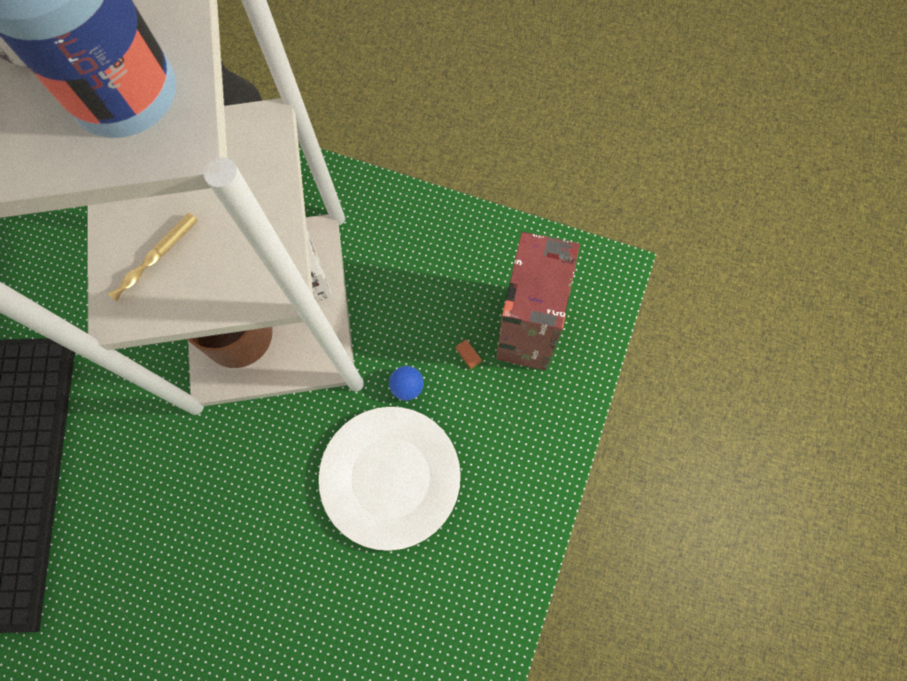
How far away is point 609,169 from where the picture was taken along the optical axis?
1.947 metres

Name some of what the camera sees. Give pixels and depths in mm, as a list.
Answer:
- box [537, 300]: 798 mm

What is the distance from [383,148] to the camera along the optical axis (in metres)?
1.979

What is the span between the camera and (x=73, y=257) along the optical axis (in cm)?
101.9

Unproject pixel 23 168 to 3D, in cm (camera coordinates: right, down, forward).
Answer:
(-25.3, -10.1, 44.1)

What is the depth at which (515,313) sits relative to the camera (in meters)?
0.795

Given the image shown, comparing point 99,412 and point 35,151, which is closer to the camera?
point 35,151

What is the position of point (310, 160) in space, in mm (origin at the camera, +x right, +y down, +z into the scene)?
(-164, -207, 858)

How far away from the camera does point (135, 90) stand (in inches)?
16.45

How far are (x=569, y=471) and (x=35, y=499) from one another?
65.1 centimetres

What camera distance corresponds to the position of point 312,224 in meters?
1.007

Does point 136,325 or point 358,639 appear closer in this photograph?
point 136,325

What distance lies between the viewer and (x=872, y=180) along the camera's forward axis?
1.923m

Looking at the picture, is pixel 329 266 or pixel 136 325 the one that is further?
pixel 329 266

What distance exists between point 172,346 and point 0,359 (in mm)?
215

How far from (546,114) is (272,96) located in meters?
0.742

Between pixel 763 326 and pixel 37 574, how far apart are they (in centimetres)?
158.5

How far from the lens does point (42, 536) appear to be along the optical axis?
901 mm
